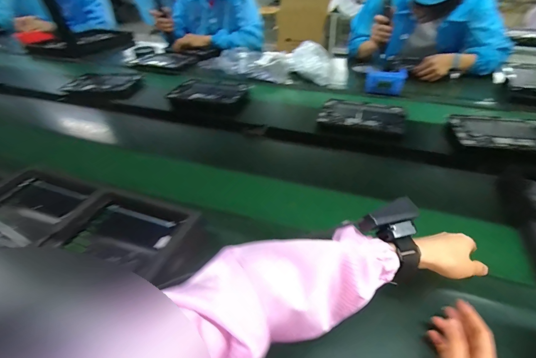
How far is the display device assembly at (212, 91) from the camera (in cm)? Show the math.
Edge pixels: (173, 88), (247, 94)
Actual span ≈ 27.7 cm
Span in the image = √((247 - 173)² + (94 - 88)²) = 74 px
Focal length ≈ 280 px
Depth = focal length · actual span / span in the image = 280 · 27.7 / 74 = 104.8 cm
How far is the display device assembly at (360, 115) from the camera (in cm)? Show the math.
Edge pixels: (318, 112), (405, 123)
Actual span ≈ 26.9 cm
Span in the image = √((405 - 318)² + (123 - 112)²) = 88 px
Depth = focal length · actual span / span in the image = 280 · 26.9 / 88 = 85.6 cm
